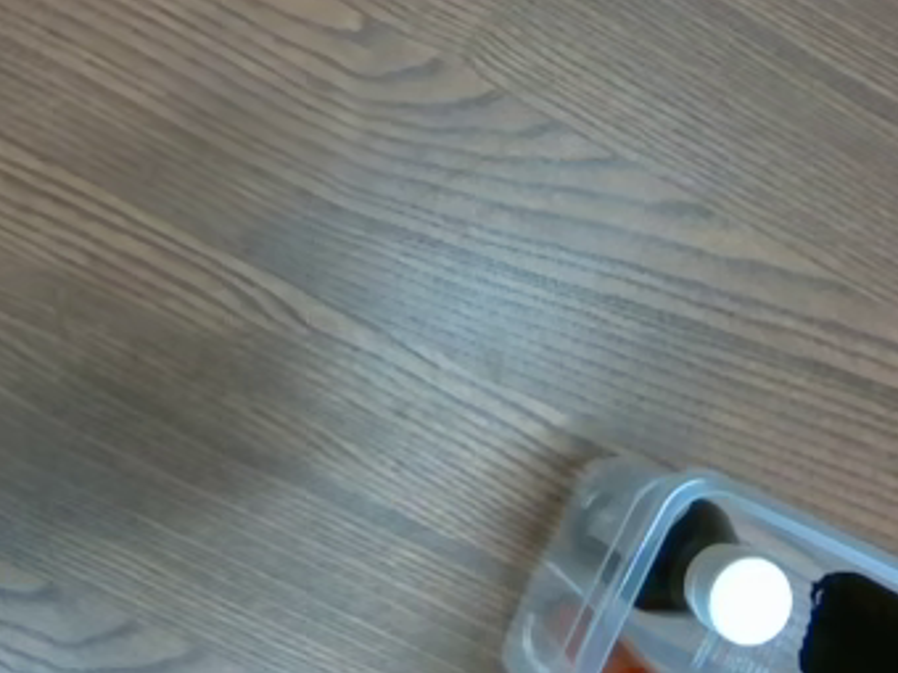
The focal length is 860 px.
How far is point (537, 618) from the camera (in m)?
0.39
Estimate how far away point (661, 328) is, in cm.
40.2
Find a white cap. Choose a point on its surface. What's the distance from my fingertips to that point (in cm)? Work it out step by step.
Where the fingertips would meet: at (386, 604), depth ≈ 9.5 cm
White cap: at (740, 592), depth ≈ 28.5 cm
Forward = object depth - fingertip depth = 28.5 - 9.5 = 19.0 cm
Right of the fingertips ≈ 11.6 cm
Down from the fingertips ≈ 6.4 cm
Distance = √(forward² + right² + down²) = √(19.0² + 11.6² + 6.4²) = 23.2 cm
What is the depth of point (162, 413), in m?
0.37
